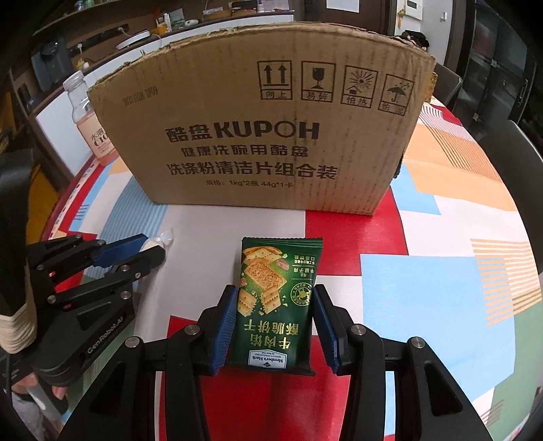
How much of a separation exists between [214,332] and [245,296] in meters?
0.04

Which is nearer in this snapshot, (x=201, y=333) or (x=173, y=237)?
(x=201, y=333)

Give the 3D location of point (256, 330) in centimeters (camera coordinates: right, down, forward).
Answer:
(-1.0, 5.2, 10.3)

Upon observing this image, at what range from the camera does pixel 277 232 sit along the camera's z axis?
0.605 ft

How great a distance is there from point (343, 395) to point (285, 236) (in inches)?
5.50

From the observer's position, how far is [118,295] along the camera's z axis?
0.10 meters

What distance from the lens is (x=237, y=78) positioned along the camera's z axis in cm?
8.7

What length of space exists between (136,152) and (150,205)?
88 millimetres

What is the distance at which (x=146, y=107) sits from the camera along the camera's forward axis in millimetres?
101

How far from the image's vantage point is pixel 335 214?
0.621 ft

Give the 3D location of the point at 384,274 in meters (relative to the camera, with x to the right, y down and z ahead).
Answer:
(0.093, 0.035, 0.157)

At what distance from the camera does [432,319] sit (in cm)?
13.1

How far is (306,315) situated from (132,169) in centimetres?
19.1

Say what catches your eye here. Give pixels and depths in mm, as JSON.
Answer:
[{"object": "green cracker packet", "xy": [277, 298], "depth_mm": 110}]

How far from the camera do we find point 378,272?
15.8cm

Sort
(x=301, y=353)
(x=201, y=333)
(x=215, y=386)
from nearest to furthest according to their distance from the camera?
(x=201, y=333), (x=301, y=353), (x=215, y=386)

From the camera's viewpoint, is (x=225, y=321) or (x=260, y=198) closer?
(x=225, y=321)

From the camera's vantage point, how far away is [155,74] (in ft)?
0.26
